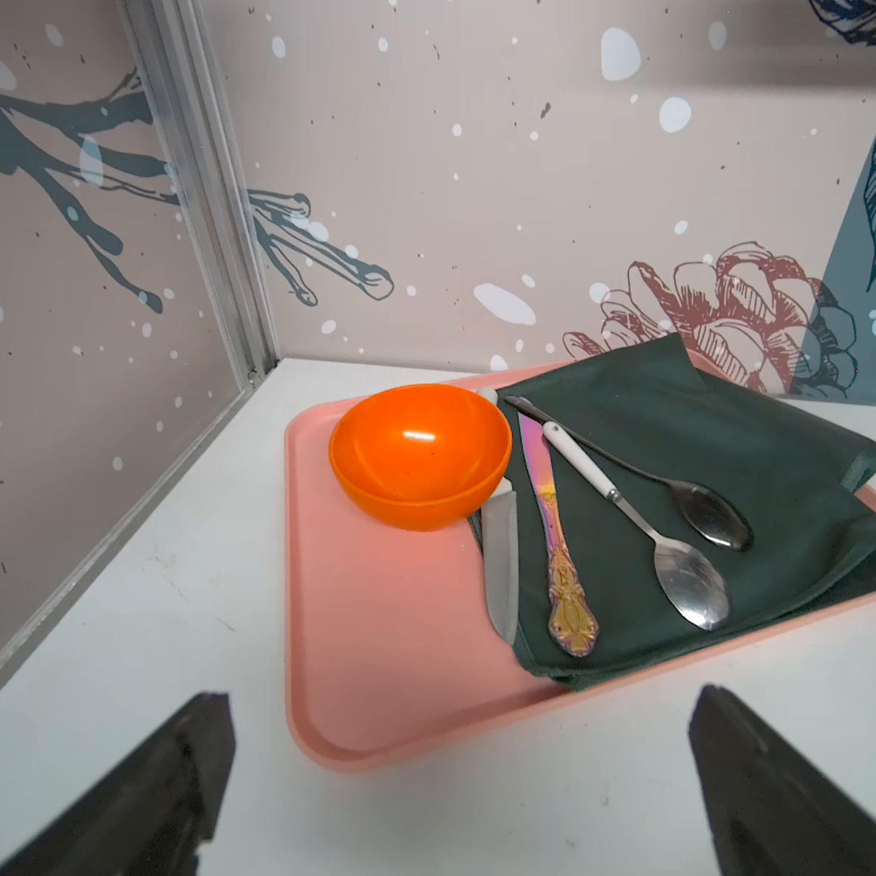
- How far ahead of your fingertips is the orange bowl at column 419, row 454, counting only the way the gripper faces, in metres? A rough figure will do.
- 0.23 metres
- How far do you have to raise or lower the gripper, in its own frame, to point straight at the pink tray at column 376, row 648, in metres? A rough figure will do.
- down 0.13 metres
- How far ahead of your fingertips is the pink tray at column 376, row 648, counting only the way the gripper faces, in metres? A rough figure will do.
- 0.12 metres
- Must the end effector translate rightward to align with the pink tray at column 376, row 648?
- no
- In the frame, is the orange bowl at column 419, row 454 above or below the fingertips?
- above
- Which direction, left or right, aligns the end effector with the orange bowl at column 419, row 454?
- left
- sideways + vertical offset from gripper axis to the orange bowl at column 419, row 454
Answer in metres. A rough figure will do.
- left 0.03 metres; down 0.07 metres
